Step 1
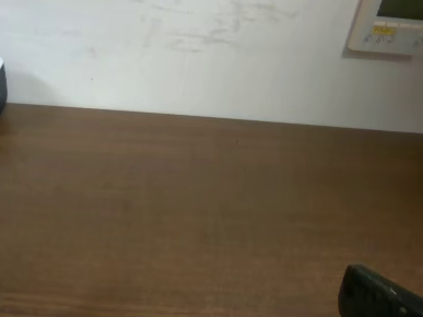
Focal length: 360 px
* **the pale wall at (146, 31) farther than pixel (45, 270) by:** 27.4 centimeters
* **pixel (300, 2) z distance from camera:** 58.8 centimeters
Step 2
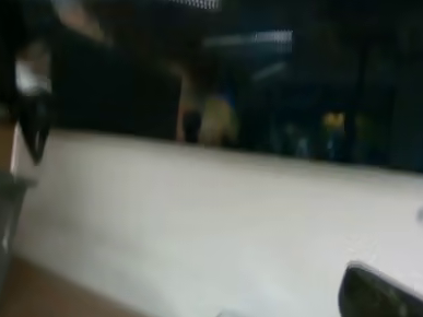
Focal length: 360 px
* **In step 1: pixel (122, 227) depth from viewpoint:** 35.6 centimeters
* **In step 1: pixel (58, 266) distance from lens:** 29.9 centimeters
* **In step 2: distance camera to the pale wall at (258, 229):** 70.8 centimeters
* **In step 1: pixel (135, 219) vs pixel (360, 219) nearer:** pixel (135, 219)
